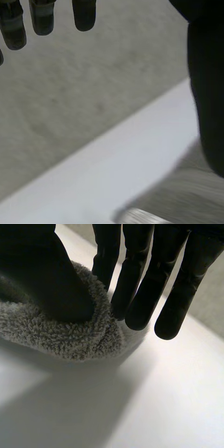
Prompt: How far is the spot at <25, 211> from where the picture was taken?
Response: Depth: 49.2 centimeters.

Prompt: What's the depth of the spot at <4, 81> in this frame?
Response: The camera is 60.6 centimeters from the spot at <4, 81>.

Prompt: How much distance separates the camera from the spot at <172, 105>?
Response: The camera is 72.6 centimeters from the spot at <172, 105>.

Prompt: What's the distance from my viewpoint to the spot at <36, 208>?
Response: Somewhere near 48.5 centimeters.

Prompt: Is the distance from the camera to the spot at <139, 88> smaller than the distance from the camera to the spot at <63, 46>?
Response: Nope.

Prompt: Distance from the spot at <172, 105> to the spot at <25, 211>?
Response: Looks like 47.1 centimeters.

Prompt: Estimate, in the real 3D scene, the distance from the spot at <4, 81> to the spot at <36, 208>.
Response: Roughly 31.5 centimeters.

